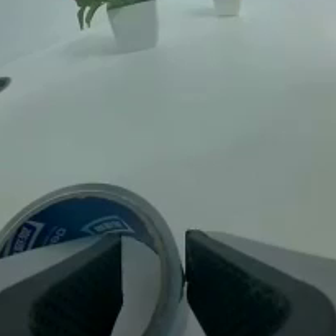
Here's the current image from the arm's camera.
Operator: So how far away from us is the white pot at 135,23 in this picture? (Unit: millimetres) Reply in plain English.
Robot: Estimated at 282 mm.
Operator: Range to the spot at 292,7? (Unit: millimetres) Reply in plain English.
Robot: It's about 359 mm away.
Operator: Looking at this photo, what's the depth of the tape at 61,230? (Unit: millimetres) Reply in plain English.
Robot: I'd estimate 124 mm.
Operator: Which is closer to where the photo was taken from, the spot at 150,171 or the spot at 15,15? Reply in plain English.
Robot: The spot at 150,171, it seems.
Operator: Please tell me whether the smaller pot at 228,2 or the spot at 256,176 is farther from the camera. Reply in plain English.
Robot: The smaller pot at 228,2 is the more distant one.
